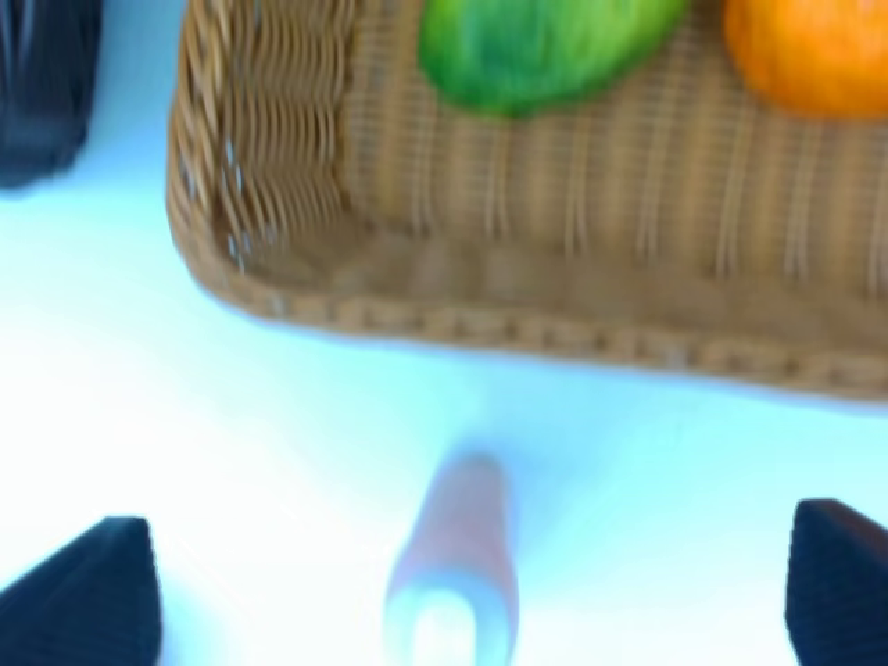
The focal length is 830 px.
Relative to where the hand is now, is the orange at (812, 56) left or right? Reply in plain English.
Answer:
Right, judging by the image.
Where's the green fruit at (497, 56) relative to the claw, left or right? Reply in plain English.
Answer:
The green fruit at (497, 56)? right.
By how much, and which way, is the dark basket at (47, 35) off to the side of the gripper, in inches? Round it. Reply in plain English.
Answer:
Probably 4 inches left.
